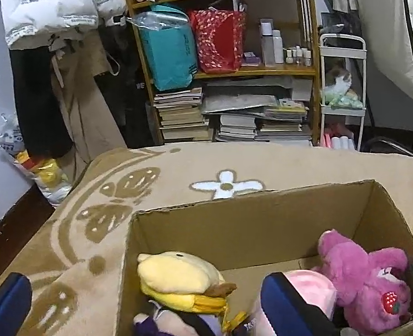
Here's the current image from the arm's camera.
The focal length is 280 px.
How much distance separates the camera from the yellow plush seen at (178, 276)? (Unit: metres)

0.199

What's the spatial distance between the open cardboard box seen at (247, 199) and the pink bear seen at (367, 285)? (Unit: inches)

5.0

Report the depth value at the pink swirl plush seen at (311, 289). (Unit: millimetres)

205

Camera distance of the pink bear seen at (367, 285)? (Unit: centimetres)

18.5

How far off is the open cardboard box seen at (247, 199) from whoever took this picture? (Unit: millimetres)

245

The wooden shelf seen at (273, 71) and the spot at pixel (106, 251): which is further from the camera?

wooden shelf seen at (273, 71)

